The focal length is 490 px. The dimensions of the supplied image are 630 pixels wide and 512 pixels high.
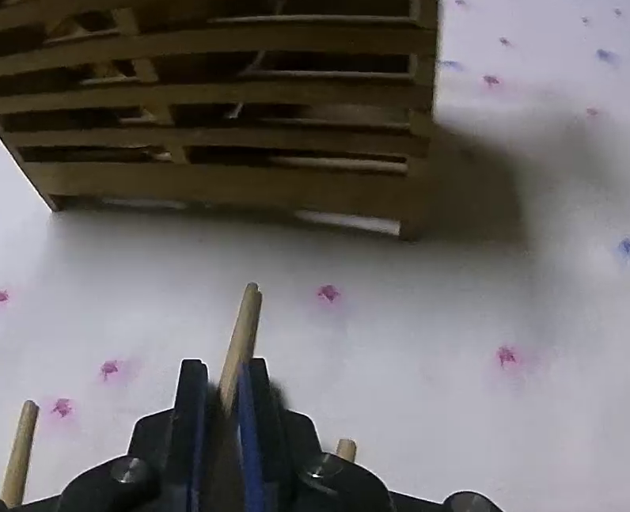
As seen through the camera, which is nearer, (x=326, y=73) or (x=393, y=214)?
(x=326, y=73)

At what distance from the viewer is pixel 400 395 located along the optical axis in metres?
0.123

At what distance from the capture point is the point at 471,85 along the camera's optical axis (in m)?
0.196

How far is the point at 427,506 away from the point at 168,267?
0.359 feet

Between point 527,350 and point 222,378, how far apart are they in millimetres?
86

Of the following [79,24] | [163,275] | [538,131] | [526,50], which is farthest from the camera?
[526,50]

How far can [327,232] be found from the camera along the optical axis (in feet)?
0.511

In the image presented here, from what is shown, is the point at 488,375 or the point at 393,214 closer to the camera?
the point at 488,375

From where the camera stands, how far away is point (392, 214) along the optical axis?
0.484 feet

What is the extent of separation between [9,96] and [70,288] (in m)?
0.068

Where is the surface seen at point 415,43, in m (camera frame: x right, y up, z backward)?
(0.024, 0.046, -0.099)

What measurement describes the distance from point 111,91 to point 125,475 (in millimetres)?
100

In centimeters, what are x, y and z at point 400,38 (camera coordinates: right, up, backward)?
(2.0, 4.7, -9.9)

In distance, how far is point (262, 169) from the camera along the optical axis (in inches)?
5.49

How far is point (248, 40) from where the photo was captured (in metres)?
0.104

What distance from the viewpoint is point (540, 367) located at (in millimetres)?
124

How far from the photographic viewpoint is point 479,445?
0.372 feet

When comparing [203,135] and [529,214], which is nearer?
[203,135]

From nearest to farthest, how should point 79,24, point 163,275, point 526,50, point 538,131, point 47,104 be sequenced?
1. point 79,24
2. point 47,104
3. point 163,275
4. point 538,131
5. point 526,50

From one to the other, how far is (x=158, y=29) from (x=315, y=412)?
10.3 centimetres

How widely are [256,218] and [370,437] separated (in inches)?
3.16

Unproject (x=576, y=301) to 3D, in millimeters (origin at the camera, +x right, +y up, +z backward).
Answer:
(81, -14, -134)

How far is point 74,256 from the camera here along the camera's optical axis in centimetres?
15.6
